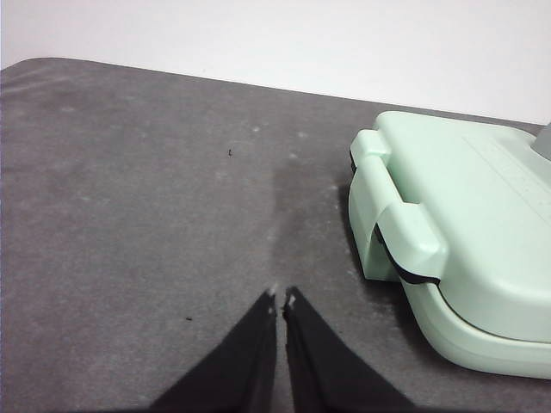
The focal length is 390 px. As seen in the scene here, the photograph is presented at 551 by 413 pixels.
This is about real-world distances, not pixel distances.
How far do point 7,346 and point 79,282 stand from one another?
0.056 meters

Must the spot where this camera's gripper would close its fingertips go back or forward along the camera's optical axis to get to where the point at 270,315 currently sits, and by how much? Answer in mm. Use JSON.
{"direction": "back", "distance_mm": 21}

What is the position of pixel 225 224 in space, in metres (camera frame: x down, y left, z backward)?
(0.015, 0.049, -0.342)

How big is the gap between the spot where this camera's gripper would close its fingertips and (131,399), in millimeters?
136

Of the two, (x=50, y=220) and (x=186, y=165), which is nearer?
(x=50, y=220)

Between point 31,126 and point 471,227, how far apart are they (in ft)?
1.488

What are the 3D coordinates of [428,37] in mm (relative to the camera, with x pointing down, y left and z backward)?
(-283, -244, -656)

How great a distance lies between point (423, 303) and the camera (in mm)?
237

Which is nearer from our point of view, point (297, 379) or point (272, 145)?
point (297, 379)

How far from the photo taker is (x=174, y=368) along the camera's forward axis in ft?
0.735

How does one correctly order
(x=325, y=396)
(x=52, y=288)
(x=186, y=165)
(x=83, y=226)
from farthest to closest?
(x=186, y=165), (x=83, y=226), (x=52, y=288), (x=325, y=396)

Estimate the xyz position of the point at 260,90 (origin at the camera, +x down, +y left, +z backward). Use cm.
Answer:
(-19.8, 3.7, -66.6)

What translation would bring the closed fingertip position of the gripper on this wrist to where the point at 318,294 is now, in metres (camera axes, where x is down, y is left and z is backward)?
(0.035, -0.026, -0.165)

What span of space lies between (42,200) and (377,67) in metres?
0.561

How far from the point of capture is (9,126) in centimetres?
43.0

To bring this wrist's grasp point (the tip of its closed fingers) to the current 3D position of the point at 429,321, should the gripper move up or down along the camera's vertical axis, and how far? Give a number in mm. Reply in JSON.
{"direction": "down", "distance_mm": 38}

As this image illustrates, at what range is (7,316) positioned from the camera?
0.771ft

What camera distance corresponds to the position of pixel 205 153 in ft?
1.462

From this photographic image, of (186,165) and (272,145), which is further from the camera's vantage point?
(272,145)

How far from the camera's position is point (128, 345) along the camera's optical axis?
232 mm

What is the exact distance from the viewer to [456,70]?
2.262 ft

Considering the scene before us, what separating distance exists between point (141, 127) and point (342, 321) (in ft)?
1.125

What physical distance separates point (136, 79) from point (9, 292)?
1.489ft

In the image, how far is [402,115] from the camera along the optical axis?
0.382 meters

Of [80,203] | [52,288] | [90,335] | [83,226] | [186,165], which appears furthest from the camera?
[186,165]

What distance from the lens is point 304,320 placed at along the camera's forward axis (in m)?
0.097

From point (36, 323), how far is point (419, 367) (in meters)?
0.236
